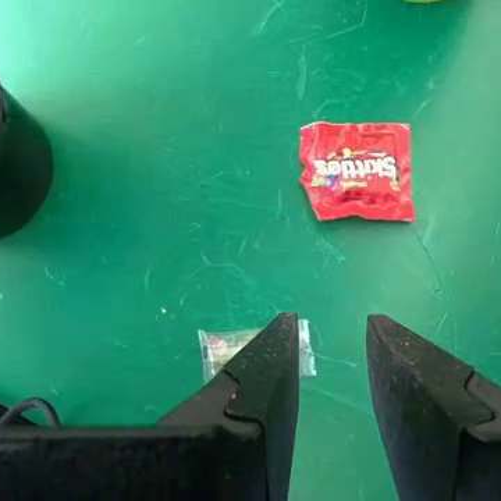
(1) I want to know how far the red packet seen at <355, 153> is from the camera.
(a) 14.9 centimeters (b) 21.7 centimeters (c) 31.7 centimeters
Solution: c
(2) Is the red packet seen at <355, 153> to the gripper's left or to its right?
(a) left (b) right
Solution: b
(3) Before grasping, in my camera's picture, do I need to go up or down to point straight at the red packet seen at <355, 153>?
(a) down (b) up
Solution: b
